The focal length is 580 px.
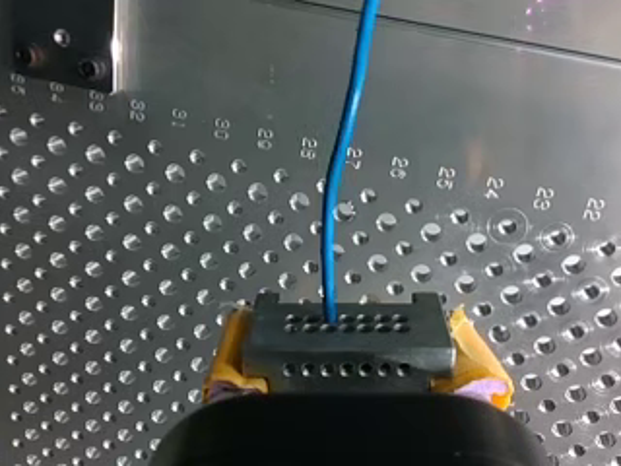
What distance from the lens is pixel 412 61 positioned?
232 millimetres

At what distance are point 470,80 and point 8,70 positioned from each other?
20.7cm

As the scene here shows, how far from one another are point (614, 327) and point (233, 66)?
0.645 feet

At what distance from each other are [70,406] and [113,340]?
0.191 feet

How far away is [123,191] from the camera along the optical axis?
28.4 cm

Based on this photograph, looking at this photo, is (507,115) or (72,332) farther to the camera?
(72,332)

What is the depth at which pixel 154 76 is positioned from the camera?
261mm

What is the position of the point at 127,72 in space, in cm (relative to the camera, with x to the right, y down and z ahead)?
(-8.0, -7.0, 26.3)

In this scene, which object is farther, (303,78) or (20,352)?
(20,352)

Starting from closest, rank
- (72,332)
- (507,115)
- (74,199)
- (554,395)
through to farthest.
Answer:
1. (507,115)
2. (554,395)
3. (74,199)
4. (72,332)

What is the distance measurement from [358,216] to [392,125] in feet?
0.141

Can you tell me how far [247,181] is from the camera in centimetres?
26.6

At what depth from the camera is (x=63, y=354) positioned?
327 millimetres

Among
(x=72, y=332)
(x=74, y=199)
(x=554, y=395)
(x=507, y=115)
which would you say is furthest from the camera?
(x=72, y=332)

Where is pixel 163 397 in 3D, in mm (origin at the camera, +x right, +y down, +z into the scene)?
(-79, 89, 320)

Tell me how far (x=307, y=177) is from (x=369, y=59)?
0.186ft

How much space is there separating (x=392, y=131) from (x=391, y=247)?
52 mm

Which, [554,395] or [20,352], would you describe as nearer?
[554,395]

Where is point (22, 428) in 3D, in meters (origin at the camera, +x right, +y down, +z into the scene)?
(-0.172, 0.116, 0.355)

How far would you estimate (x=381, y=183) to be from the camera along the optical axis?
0.823 ft

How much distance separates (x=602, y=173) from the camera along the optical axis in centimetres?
22.7

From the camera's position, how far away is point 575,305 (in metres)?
0.247

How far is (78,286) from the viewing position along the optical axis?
1.020 feet
